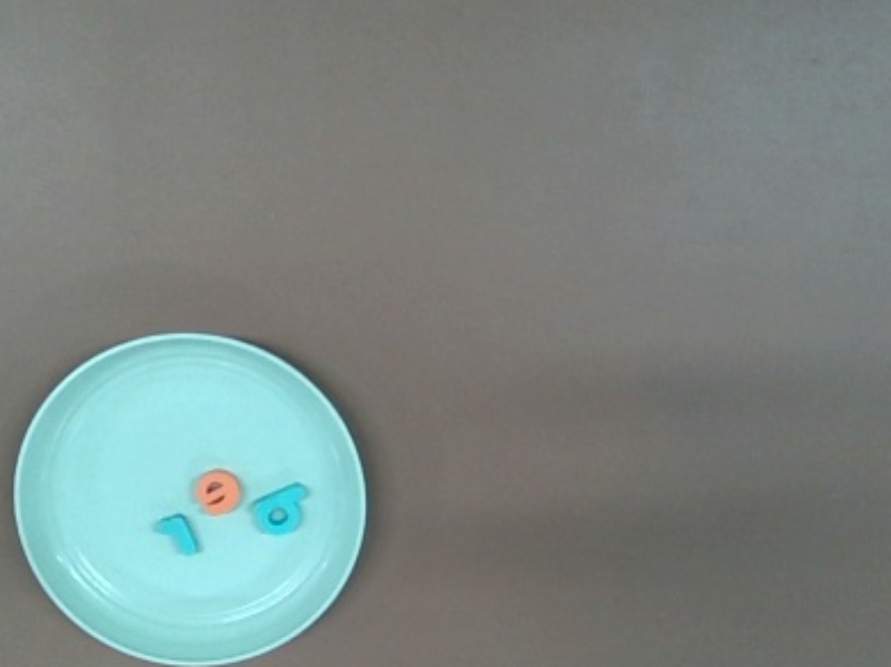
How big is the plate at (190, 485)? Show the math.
Real size: about 19.8 cm
Edges: (14, 499), (364, 499)
Size in pixels = 364 - 14 = 350 px
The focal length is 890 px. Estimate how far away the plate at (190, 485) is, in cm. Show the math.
Distance from the camera = focal length * real size / size in pixels = 890 * 19.8 / 350 = 50.3 cm
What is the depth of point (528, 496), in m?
0.53
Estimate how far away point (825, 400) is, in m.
0.52
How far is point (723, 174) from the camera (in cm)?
48.3
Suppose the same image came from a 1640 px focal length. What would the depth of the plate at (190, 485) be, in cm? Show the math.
Distance from the camera = focal length * real size / size in pixels = 1640 * 19.8 / 350 = 92.8 cm
